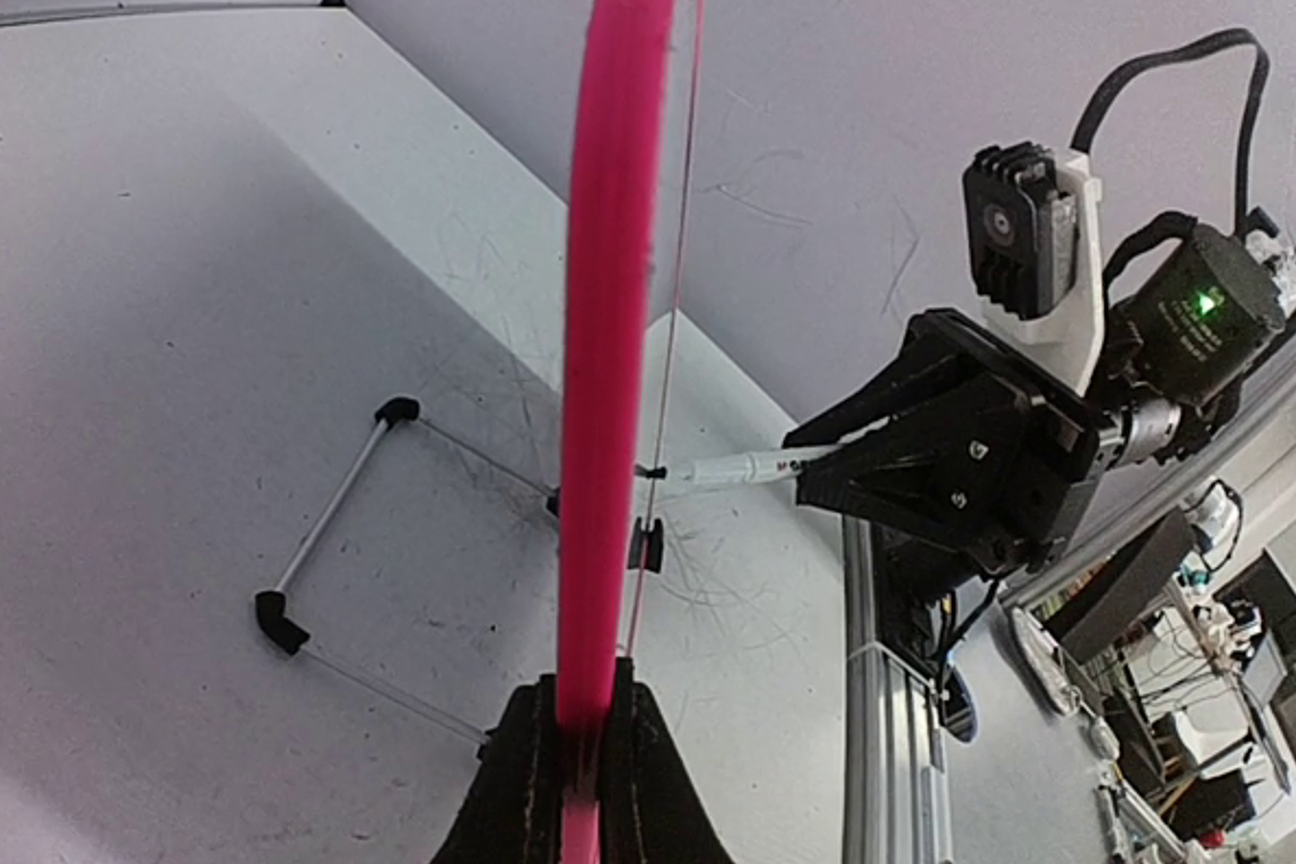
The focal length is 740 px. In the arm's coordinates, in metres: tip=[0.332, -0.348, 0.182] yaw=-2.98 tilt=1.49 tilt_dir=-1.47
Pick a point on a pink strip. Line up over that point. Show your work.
Pink strip: at (607, 324)
Where the gripper would land: below the picture
Gap right in the picture ≈ -0.037 m
Gap up in the picture ≈ -0.001 m
Picture right, in the arm's axes = (cos(yaw), sin(yaw)) = (cos(-2.98), sin(-2.98)) = (-0.987, -0.161)
Picture up, in the arm's axes = (-sin(yaw), cos(yaw)) = (0.161, -0.987)
Move = gap right × picture right + gap up × picture up = -0.037 × (-0.987, -0.161) + (-0.001) × (0.161, -0.987) = (0.036, 0.007) m
Goal = tip + move = (0.332, -0.348) + (0.036, 0.007) = (0.368, -0.341) m
Distance to move = √(0.036² + 0.007²) = 0.037 m
Lined up before moving (within 0.02 m)? 0.037 ≥ 0.02, so no
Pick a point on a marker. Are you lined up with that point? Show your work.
Marker: at (749, 465)
Where the gripper would land: below the picture
Gap right in the picture ≈ 0.076 m
Gap up in the picture ≈ 0.118 m
Picture right, in the arm's axes = (cos(yaw), sin(yaw)) = (cos(-2.98), sin(-2.98)) = (-0.987, -0.161)
Picture up, in the arm's axes = (-sin(yaw), cos(yaw)) = (0.161, -0.987)
Move = gap right × picture right + gap up × picture up = 0.076 × (-0.987, -0.161) + 0.118 × (0.161, -0.987) = (-0.056, -0.129) m
Goal = tip + move = (0.332, -0.348) + (-0.056, -0.129) = (0.276, -0.477) m
Distance to move = √((-0.056)² + (-0.129)²) = 0.141 m
Lined up (within 0.02 m)? 0.141 ≥ 0.02, so no
